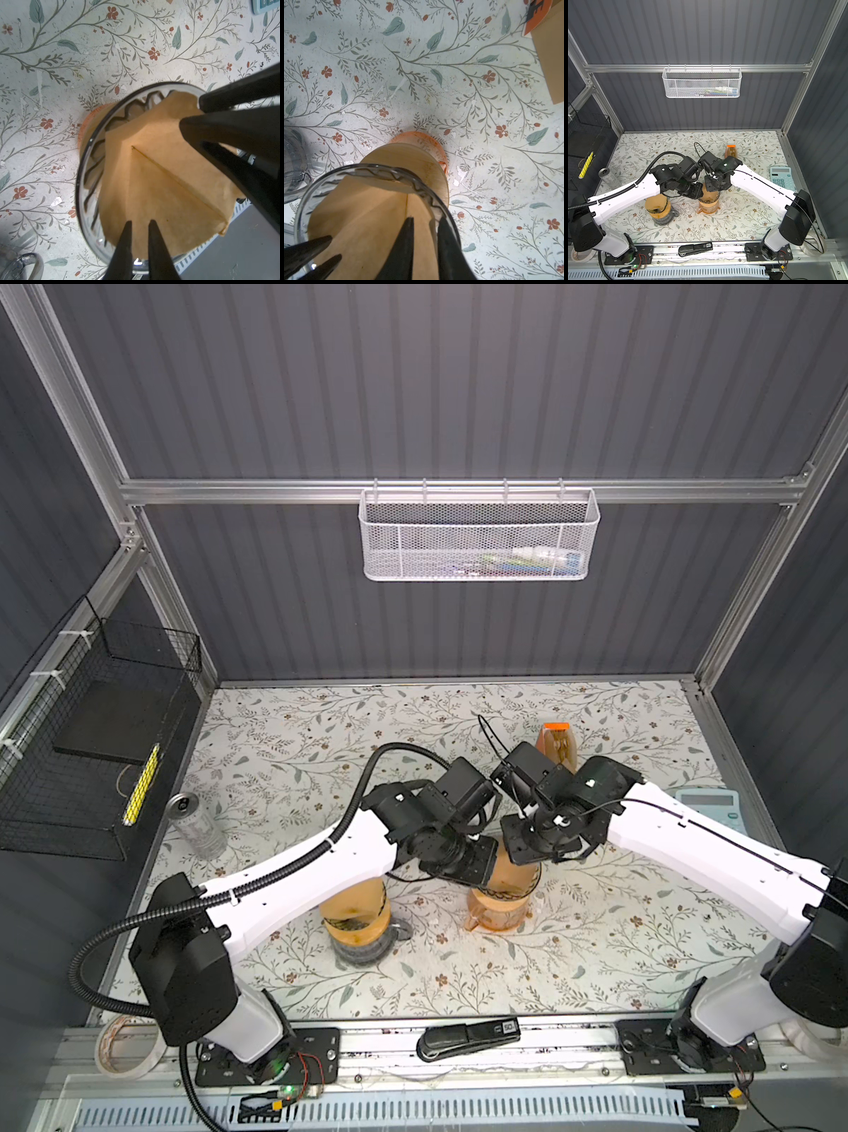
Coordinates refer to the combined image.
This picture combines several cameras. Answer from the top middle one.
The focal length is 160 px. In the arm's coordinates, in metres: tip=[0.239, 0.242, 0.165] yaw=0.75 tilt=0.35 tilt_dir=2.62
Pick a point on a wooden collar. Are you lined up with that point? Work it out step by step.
Wooden collar: pixel (411, 167)
Where the gripper would land: (430, 184)
Offset right in the image ≈ -0.018 m
Offset up in the image ≈ 0.017 m
Image right, in the arm's axes = (cos(yaw), sin(yaw)) = (cos(0.75), sin(0.75)) = (0.732, 0.682)
Image up, in the arm's axes = (-sin(yaw), cos(yaw)) = (-0.682, 0.732)
Move = offset right × image right + offset up × image up = -0.018 × (0.732, 0.682) + 0.017 × (-0.682, 0.732) = (-0.025, 0.000) m
Target = tip + move = (0.239, 0.242) + (-0.025, 0.000) = (0.214, 0.242) m
Distance to move = √((-0.025)² + 0.000²) = 0.025 m
Lined up (within 0.02 m)? 0.025 ≥ 0.02, so no
